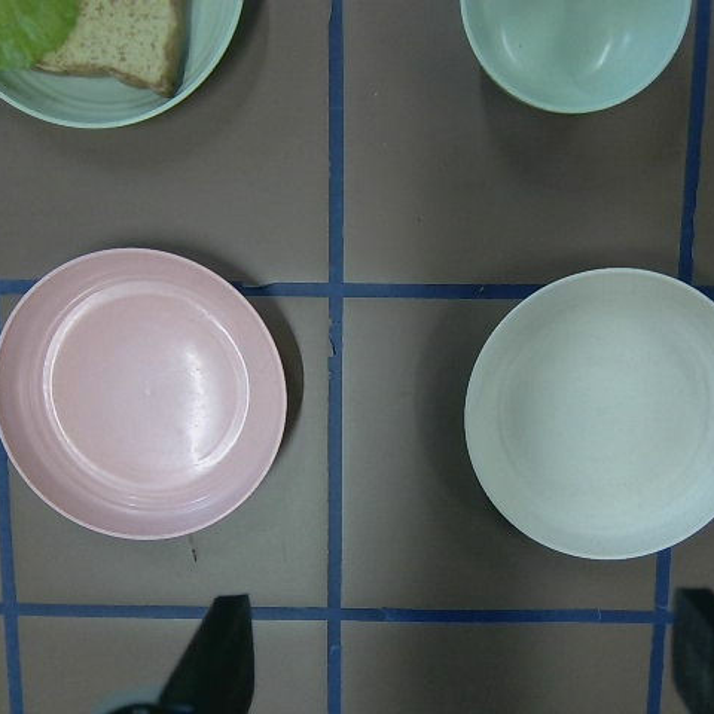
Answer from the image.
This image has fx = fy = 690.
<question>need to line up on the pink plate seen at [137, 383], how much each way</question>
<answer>8.0 in to the left / 0.2 in up</answer>
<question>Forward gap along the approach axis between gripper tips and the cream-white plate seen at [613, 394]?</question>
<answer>12.9 in</answer>
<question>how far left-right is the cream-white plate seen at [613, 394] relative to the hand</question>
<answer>5.3 in to the right</answer>
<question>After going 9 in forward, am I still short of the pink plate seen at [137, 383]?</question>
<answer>yep</answer>
